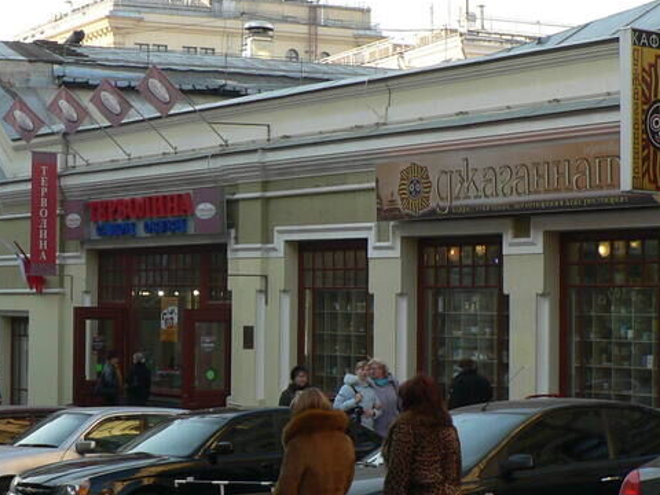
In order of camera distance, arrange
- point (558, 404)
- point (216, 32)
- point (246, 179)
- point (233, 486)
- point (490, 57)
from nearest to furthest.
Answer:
point (558, 404) → point (233, 486) → point (490, 57) → point (246, 179) → point (216, 32)

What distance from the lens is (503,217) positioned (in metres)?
21.3

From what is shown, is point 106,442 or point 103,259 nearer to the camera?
point 106,442

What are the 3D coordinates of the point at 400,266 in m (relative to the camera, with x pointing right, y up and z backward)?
(0.99, -0.26, -22.97)

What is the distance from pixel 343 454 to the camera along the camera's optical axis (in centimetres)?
969

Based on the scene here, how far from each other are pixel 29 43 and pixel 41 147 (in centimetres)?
1049

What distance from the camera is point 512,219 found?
2117cm

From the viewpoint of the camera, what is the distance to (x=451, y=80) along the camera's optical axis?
22.5 m

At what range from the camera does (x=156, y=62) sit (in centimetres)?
4235

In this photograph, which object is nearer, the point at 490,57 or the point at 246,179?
the point at 490,57

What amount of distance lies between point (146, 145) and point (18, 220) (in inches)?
184

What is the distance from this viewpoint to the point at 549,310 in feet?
68.5

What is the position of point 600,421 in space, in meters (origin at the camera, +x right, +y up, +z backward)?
(2.20, -1.42, -13.53)

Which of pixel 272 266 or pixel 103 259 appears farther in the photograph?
pixel 103 259

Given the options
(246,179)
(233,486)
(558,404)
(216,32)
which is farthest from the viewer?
(216,32)

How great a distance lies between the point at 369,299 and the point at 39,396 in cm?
981

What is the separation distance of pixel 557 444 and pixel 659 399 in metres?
7.08

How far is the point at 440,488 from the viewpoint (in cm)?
986

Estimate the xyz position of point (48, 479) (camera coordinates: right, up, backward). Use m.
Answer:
(-2.73, -2.26, -15.72)

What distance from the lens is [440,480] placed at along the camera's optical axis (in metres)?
9.86

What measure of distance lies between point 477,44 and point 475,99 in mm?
43082

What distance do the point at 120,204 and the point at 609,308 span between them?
10.9 meters

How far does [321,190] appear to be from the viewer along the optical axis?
24474 millimetres
